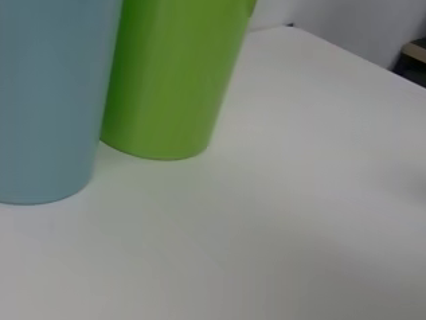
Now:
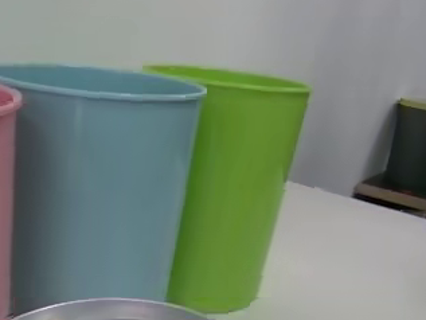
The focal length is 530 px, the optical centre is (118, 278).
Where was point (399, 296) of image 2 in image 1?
[351, 168]
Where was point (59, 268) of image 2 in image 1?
out of view
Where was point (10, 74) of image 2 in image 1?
out of view
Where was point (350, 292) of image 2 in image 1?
[303, 158]
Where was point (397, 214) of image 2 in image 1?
[406, 83]
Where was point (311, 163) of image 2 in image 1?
[345, 13]
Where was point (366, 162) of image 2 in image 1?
[420, 17]
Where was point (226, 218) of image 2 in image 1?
[173, 68]
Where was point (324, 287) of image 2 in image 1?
[281, 149]
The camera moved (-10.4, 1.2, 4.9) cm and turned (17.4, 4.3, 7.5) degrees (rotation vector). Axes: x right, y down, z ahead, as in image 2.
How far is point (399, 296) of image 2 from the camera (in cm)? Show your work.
In image 1: (351, 168)
Lens distortion: small
Corrected for the turn = (351, 168) rotated by (-17.4, -4.3, -7.5) degrees = (295, 306)
Shift in x = 295 - 399 = -104 px
Pixels from centre = 295 - 118 = 177 px
Depth = (focal length * move right - pixels from centre * move ahead) / shift = (530 * (-10.4) - 177 * 4.9) / (-104) = (-5512 - 867.3) / (-104) = -6379.3 / (-104) = 61.3 cm
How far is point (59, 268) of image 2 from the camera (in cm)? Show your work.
In image 1: out of view, so can't triangulate
Depth: about 37.6 cm
